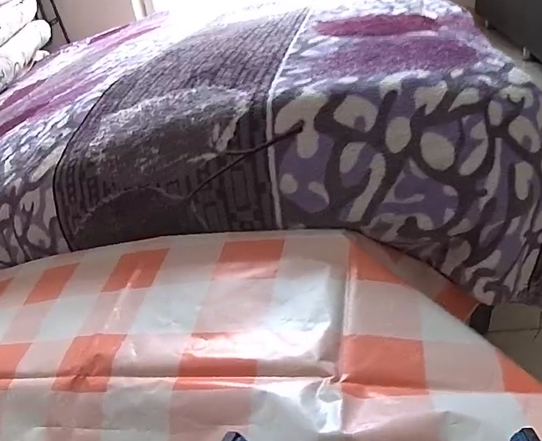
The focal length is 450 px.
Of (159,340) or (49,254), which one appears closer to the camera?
(159,340)

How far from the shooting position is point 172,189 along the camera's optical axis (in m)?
0.455

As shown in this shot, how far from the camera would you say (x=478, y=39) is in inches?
21.42

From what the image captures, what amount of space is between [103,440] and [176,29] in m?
1.035

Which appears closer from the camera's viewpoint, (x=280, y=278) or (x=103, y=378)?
(x=103, y=378)

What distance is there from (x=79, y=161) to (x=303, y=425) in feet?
1.276

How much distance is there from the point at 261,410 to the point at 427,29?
548 millimetres

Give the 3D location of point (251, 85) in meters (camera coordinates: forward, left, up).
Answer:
(0.491, 0.027, 0.150)

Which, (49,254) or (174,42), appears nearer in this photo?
(49,254)

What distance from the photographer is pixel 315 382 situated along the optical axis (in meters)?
0.265

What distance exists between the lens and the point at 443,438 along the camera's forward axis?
8.49 inches

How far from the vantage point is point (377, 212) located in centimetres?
41.4

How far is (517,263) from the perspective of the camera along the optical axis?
37.7 cm

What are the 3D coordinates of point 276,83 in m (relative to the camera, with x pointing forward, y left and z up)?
(0.480, 0.000, 0.150)

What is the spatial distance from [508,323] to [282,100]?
438 millimetres

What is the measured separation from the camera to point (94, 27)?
239.0cm

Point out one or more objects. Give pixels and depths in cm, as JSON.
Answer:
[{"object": "bed", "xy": [243, 119], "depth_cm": 43.8}, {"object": "counter", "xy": [133, 369], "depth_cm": 30.4}]

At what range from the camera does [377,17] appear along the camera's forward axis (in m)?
0.685
